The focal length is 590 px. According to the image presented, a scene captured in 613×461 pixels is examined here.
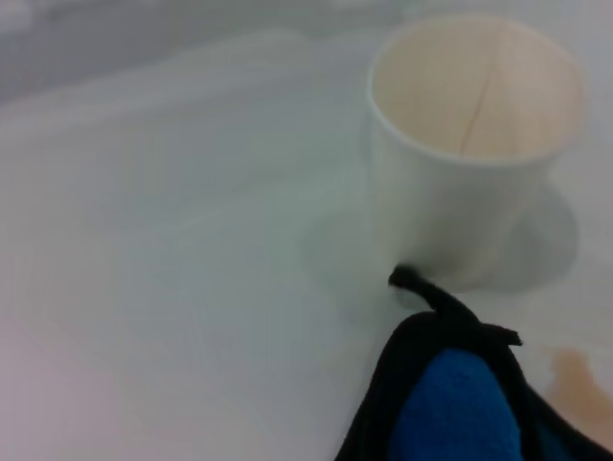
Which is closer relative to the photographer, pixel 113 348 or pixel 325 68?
pixel 113 348

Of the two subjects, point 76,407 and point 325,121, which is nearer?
point 76,407

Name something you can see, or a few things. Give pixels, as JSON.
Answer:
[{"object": "brown water stains", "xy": [584, 383]}, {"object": "pale paper cup", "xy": [472, 151]}]

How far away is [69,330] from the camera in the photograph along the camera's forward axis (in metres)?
0.23

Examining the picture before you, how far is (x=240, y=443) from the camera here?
20.0 cm

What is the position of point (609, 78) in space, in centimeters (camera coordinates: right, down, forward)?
(15.5, -7.8, 30.5)

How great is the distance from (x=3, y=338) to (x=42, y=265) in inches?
1.28

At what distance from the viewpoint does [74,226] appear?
254 millimetres

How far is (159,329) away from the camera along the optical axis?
225mm

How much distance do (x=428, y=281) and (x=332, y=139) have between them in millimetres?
86

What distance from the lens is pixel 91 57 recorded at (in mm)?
321

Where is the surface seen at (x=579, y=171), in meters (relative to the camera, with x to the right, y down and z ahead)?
(0.123, -0.026, 0.269)

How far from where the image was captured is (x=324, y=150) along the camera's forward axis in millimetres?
279

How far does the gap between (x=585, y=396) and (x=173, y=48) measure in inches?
10.11

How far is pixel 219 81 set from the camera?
1.012 feet

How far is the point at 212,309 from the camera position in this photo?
0.23 metres

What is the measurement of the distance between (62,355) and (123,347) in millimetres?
21
